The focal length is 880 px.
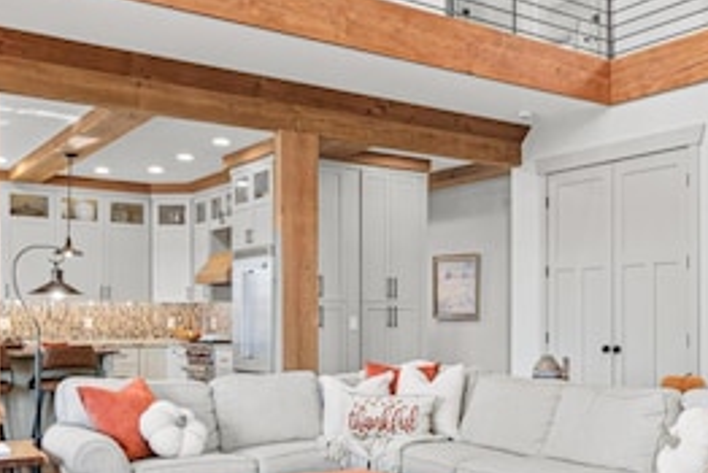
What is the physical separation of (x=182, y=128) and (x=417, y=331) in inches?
108

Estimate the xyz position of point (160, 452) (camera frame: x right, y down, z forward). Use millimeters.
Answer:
(-950, 1106, 4656)

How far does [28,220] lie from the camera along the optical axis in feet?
37.5

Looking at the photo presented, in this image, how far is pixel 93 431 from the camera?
470cm

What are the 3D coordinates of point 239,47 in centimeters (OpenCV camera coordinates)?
(-65, -113, 582)

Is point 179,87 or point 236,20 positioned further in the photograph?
point 179,87

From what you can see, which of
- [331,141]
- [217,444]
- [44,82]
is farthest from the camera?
[331,141]

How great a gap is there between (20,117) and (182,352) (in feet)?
8.82

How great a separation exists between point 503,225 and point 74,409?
5450mm

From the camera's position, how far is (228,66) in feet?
20.9

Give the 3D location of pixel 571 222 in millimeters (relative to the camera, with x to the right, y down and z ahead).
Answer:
(1852, -125, 7358)

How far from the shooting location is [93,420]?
15.5ft

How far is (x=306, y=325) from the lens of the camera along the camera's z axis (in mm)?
6726

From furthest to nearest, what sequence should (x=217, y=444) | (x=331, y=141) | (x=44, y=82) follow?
(x=331, y=141), (x=44, y=82), (x=217, y=444)

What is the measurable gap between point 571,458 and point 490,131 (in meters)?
4.12

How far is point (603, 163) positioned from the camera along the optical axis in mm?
6993

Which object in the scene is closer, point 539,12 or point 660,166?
point 660,166

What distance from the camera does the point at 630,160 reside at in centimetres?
674

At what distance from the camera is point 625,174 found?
6.80 meters

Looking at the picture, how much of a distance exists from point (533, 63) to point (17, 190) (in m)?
7.25

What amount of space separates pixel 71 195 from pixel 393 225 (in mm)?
4663

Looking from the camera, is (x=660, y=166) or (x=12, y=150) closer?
(x=660, y=166)

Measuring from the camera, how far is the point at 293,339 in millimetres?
6671
